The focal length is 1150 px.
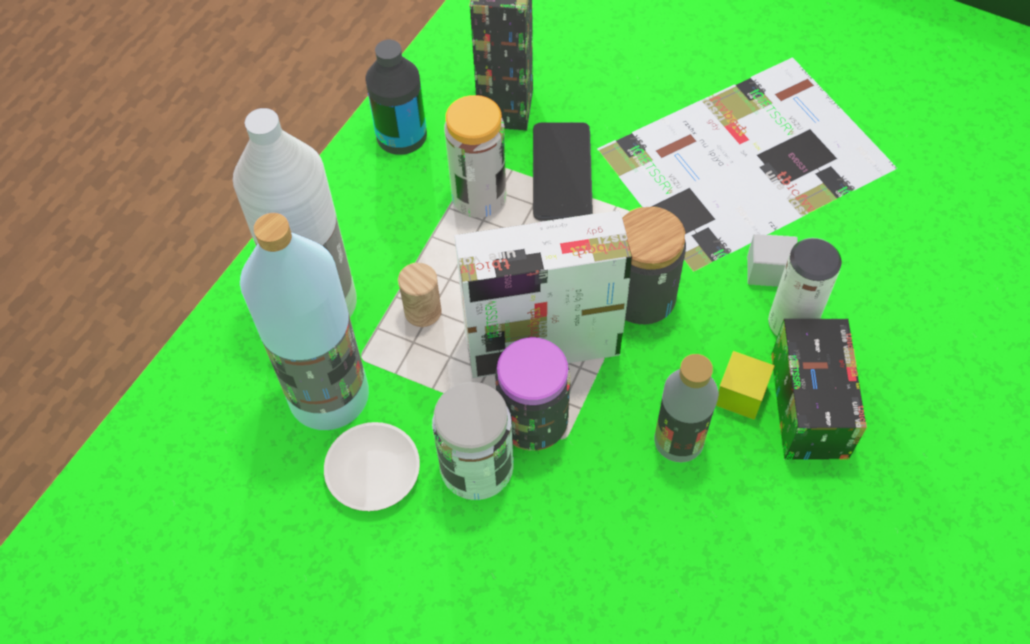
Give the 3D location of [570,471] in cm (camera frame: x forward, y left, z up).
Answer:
(120.0, -5.8, -15.6)

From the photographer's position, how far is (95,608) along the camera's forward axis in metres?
1.13

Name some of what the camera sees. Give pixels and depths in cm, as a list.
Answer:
- block (768, 258): 127.5 cm
- bottle (396, 101): 133.5 cm

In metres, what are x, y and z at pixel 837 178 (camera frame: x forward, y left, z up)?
(1.389, -0.390, 0.174)

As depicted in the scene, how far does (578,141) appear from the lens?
1.41 metres

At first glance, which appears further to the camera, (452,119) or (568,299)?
(452,119)

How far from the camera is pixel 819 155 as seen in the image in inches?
55.38

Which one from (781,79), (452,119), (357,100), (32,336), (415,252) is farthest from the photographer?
(357,100)

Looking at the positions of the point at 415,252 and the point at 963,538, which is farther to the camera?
the point at 415,252

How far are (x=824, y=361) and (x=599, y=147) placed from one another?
0.41 meters

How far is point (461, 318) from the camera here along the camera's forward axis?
1.30 metres

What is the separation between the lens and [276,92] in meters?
2.31

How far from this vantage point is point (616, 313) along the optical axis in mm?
1188

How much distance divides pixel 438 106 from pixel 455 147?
216mm

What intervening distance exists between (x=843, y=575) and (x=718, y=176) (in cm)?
50.4

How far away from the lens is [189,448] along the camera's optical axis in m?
1.22

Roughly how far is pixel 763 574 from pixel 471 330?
379 millimetres

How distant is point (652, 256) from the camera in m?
1.18
